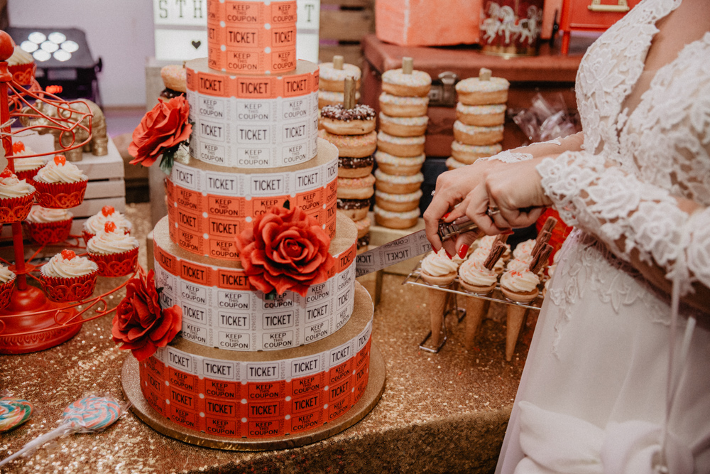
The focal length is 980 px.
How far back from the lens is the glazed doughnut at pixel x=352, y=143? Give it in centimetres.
Approximately 145 cm
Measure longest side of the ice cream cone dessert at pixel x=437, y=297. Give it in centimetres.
Approximately 13 cm
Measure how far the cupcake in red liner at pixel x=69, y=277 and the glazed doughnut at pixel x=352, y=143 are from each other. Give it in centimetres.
Approximately 45 cm
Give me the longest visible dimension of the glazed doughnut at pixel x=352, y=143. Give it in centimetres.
Approximately 9 cm
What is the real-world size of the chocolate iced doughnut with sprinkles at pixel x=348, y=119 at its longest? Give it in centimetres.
Approximately 8 cm
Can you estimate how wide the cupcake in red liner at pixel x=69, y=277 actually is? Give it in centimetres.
Approximately 7 cm
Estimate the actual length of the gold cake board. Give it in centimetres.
Approximately 29 cm
